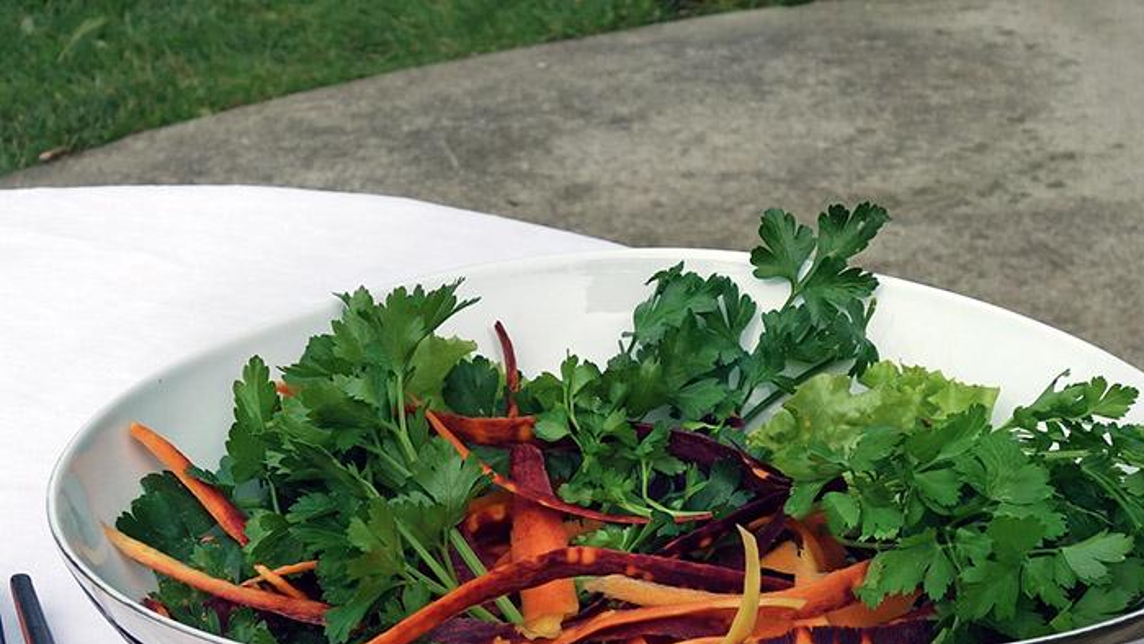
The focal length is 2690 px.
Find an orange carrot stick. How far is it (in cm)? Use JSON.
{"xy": [216, 584], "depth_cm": 72.7}
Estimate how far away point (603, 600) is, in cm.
72.5
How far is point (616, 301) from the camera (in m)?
0.884
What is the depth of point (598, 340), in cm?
88.6
